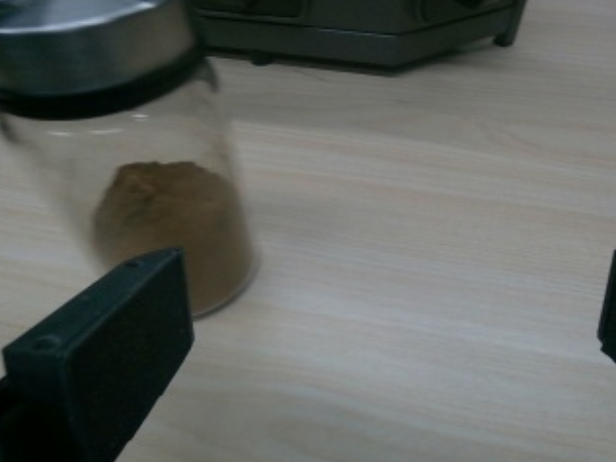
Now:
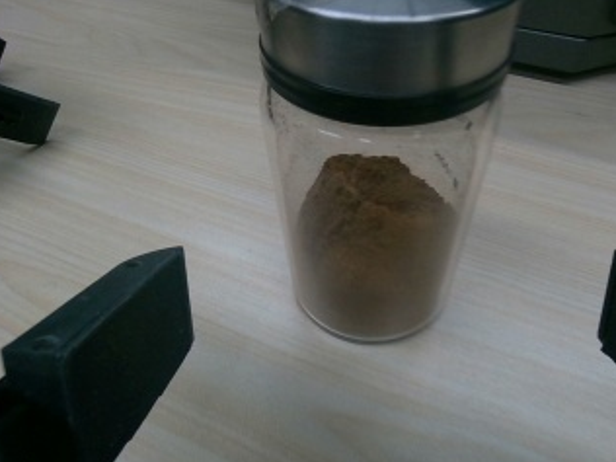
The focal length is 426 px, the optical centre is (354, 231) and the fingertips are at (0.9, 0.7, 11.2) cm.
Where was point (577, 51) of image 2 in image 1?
[392, 46]
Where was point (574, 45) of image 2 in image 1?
[387, 41]
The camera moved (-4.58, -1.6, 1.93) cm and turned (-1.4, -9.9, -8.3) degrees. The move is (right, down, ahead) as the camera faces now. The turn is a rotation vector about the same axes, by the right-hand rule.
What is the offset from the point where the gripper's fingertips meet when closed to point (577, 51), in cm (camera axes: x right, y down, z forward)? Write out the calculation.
Same point in image 1: (392, 46)
Lens distortion: small
Corrected for the turn = (392, 46) rotated by (1.4, 9.9, 8.3) degrees = (498, 40)
Shift in x = 498 - 577 = -79 px
Pixels from centre = 498 - 354 = 144 px
Depth = (focal length × move right - pixels from centre × move ahead) / shift = (426 × (-4.58) - 144 × 1.93) / (-79) = (-1951.08 - 277.92) / (-79) = -2229 / (-79) = 28.2 cm
Right of the camera ≈ 15.0 cm
Down from the camera ≈ -12.1 cm
From the fingertips = (right, down, depth) - fingertips = (15.0, -12.1, 28.2) - (0.9, 0.7, 11.2) = (14.1, -12.8, 17.0) cm
Between the fingers? no
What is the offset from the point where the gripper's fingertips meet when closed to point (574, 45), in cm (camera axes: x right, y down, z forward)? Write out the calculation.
Same point in image 1: (387, 41)
Lens distortion: small
Corrected for the turn = (387, 41) rotated by (1.4, 9.9, 8.3) degrees = (493, 34)
Shift in x = 493 - 574 = -81 px
Pixels from centre = 493 - 354 = 139 px
Depth = (focal length × move right - pixels from centre × move ahead) / shift = (426 × (-4.58) - 139 × 1.93) / (-81) = (-1951.08 - 268.27) / (-81) = -2219.35 / (-81) = 27.4 cm
Right of the camera ≈ 14.3 cm
Down from the camera ≈ -12.1 cm
From the fingertips = (right, down, depth) - fingertips = (14.3, -12.1, 27.4) - (0.9, 0.7, 11.2) = (13.4, -12.8, 16.2) cm
Between the fingers? no
